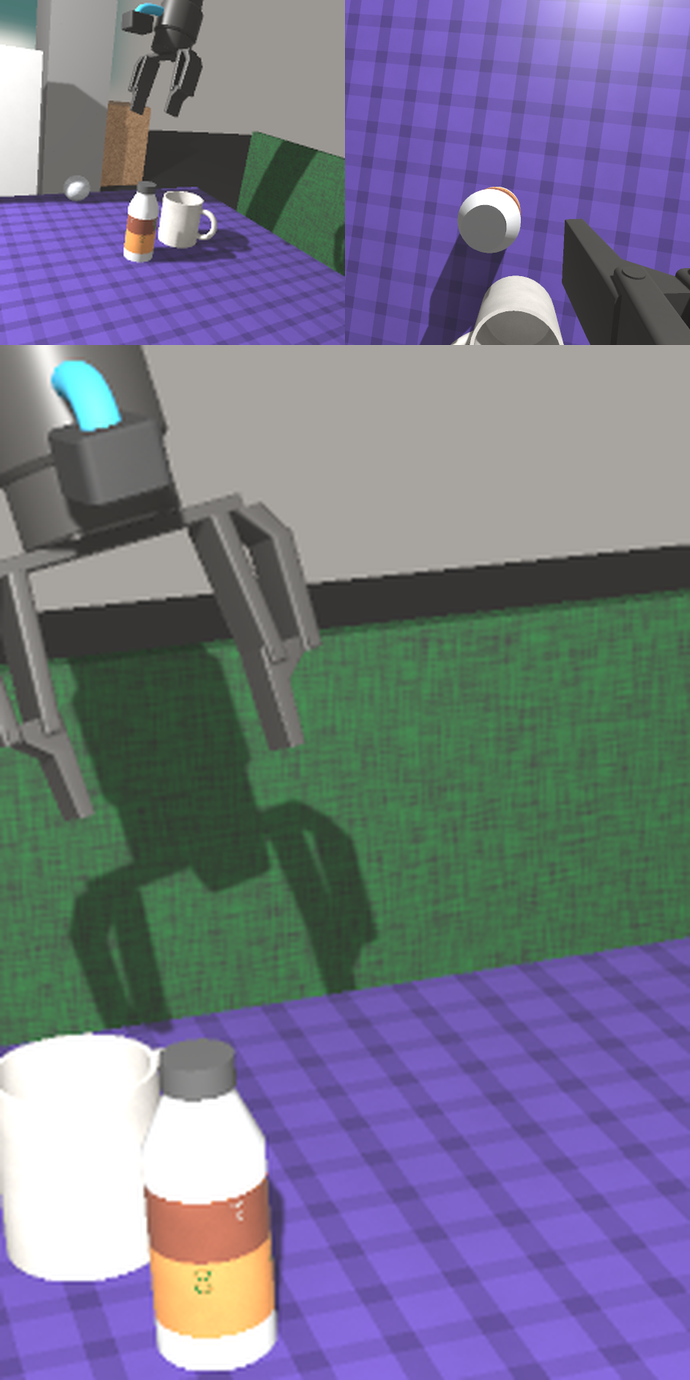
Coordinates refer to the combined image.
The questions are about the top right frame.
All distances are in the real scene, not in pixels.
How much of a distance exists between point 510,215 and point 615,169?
0.15 m

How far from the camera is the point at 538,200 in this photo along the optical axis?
0.35 m

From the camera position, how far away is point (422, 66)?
0.35 m

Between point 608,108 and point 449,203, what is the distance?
0.615 feet

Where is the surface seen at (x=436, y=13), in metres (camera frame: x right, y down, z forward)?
(-0.087, -0.171, 0.354)

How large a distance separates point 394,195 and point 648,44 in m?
0.30

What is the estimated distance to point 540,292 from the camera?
1.054 feet

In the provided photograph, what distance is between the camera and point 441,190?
1.151 ft

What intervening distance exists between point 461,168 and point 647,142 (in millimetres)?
184

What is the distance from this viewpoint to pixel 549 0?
1.159ft

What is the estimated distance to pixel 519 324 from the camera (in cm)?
34.4

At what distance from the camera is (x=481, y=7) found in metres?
0.35

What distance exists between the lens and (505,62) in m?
0.35

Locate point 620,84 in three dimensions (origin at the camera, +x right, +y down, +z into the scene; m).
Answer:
(0.100, -0.086, 0.352)
